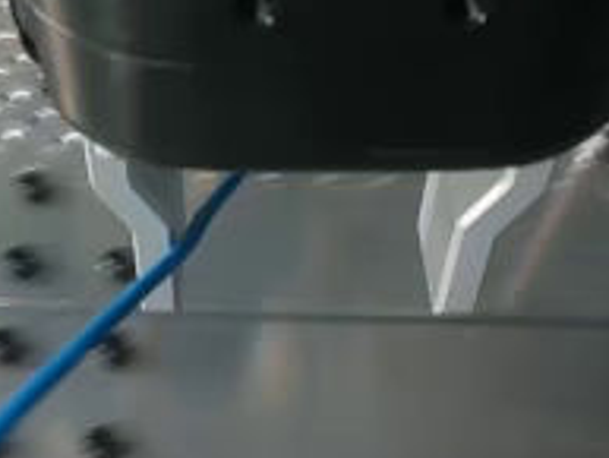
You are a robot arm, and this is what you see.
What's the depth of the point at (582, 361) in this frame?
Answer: 29.1 cm
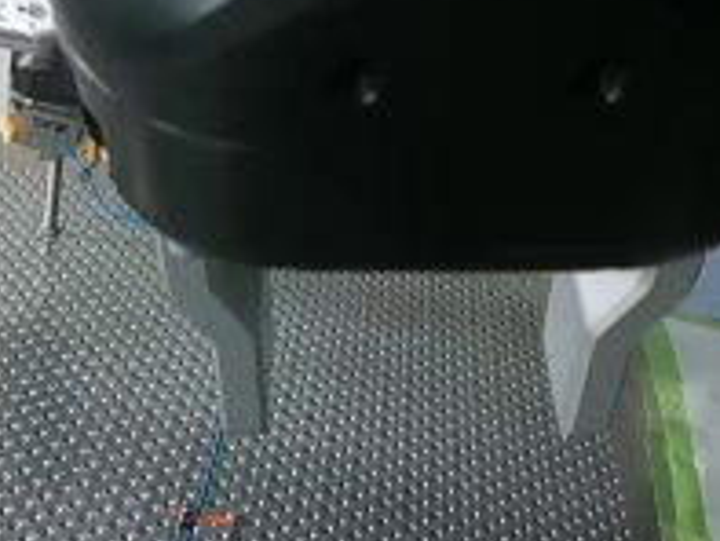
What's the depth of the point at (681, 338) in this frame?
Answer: 112.5 cm
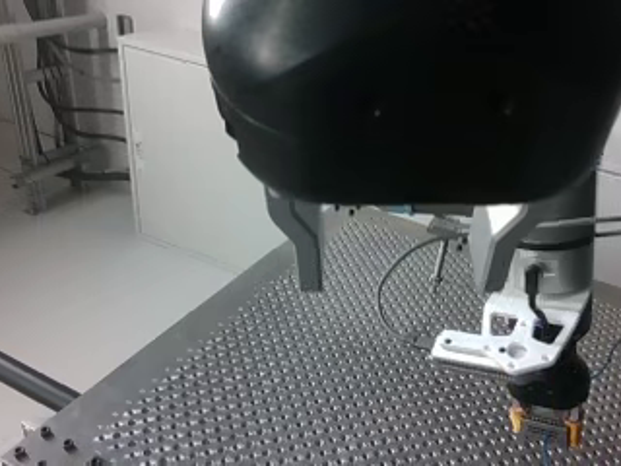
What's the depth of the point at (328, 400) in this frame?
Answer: 67.3 cm
